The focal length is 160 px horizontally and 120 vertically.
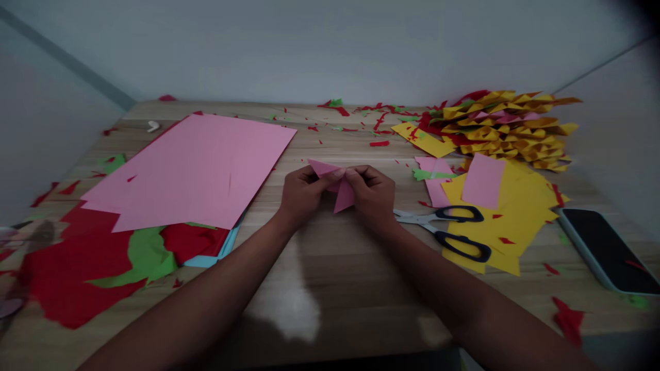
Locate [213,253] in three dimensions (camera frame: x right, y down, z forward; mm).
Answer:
(-163, 130, 226)

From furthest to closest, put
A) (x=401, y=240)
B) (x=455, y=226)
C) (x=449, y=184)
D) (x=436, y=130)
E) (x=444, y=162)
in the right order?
(x=436, y=130) → (x=444, y=162) → (x=449, y=184) → (x=455, y=226) → (x=401, y=240)

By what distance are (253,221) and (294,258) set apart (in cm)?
10.0

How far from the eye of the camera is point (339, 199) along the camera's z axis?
0.799 ft

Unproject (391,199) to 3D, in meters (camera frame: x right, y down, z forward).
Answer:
(0.082, 0.027, 0.213)

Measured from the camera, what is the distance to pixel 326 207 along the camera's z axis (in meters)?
0.275

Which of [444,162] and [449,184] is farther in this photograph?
[444,162]

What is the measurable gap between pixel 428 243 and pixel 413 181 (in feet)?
0.475

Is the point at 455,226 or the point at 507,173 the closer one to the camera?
the point at 455,226

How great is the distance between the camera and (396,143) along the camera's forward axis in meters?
0.366

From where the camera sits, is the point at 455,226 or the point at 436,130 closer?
the point at 455,226

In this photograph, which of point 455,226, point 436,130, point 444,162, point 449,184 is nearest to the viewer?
point 455,226

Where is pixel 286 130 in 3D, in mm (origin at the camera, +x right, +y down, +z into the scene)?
(-97, -161, 363)

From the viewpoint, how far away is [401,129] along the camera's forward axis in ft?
1.284

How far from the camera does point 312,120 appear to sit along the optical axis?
15.32 inches

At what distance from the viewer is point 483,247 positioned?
0.807 feet

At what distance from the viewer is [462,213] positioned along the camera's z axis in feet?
0.928

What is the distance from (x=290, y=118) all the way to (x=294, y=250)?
37.2 cm

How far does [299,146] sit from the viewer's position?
34.5cm

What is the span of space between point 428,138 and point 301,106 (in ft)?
1.092

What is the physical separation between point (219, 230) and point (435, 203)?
0.358 metres

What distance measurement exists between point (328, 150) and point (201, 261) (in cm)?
31.7

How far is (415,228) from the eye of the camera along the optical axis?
0.262 metres
